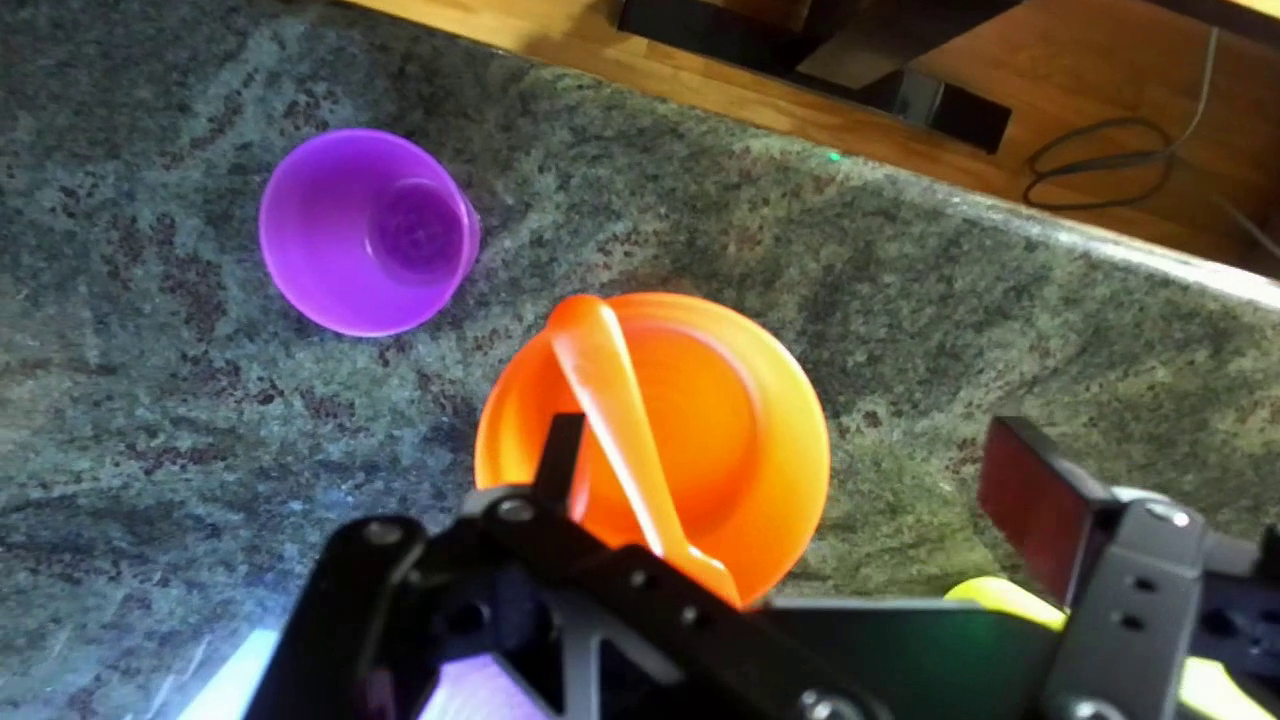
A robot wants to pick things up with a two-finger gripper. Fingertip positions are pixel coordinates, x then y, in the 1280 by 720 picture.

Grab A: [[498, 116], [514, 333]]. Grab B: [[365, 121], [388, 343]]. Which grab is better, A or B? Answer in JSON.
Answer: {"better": "B", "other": "slips"}

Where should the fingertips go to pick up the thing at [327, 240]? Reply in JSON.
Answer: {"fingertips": [[378, 120], [399, 342]]}

